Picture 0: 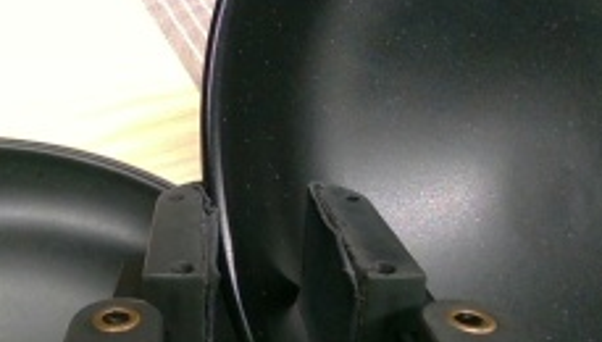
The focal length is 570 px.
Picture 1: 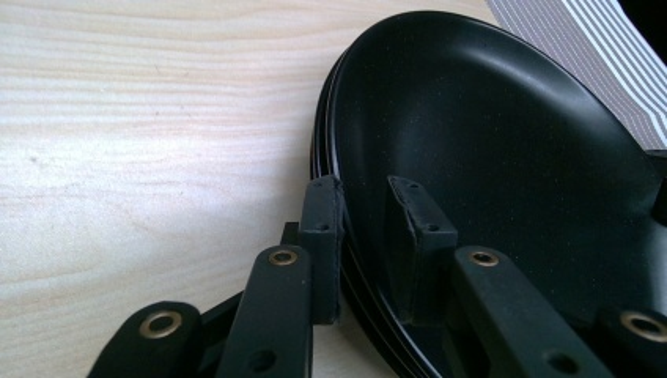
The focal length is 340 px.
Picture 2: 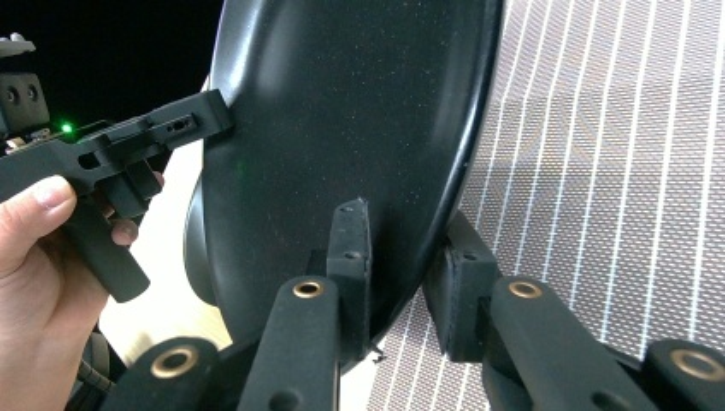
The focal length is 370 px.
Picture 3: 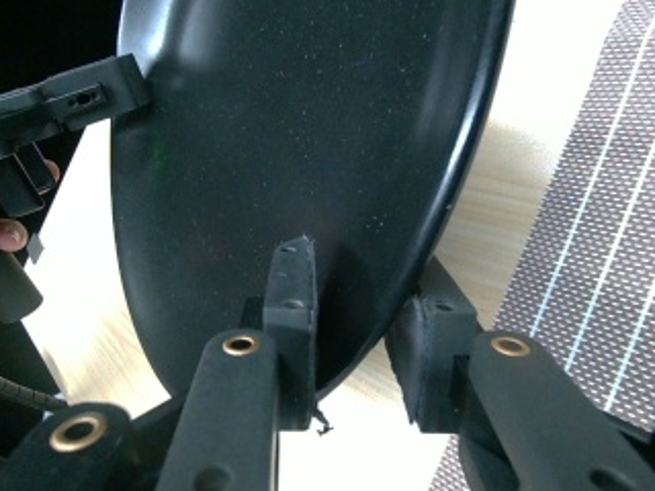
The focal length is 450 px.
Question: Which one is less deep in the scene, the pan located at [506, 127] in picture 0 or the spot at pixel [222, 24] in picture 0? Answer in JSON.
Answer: {"answer": "spot at pixel [222, 24] in picture 0"}

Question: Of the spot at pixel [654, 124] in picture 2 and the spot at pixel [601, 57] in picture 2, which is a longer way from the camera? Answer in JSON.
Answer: {"answer": "spot at pixel [601, 57] in picture 2"}

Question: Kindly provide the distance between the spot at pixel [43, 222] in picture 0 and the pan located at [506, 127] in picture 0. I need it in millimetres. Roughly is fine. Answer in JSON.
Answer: {"answer_mm": 148}

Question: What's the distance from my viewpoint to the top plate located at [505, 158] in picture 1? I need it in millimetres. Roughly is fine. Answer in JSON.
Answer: {"answer_mm": 199}

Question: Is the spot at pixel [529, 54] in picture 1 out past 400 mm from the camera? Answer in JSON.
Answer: {"answer": false}

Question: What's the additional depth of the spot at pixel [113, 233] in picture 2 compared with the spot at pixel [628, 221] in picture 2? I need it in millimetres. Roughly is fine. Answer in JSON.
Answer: {"answer_mm": 78}

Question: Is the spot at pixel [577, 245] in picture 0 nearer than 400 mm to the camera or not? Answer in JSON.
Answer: {"answer": true}

